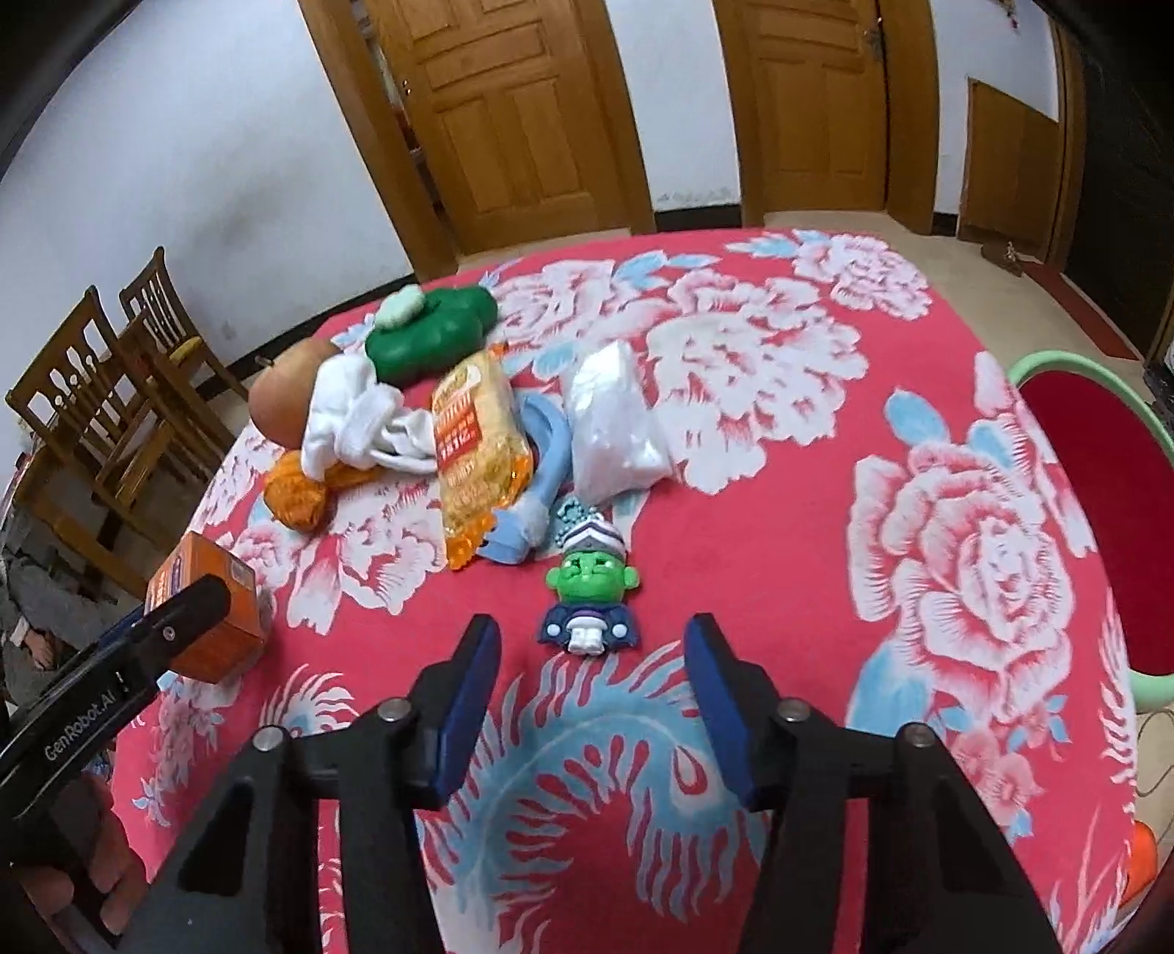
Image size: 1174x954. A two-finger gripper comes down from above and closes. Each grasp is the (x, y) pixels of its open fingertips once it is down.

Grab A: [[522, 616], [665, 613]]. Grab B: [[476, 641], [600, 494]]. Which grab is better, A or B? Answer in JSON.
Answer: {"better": "A", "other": "slips"}

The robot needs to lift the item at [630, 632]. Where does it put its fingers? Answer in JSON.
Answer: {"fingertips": [[518, 677], [646, 517]]}

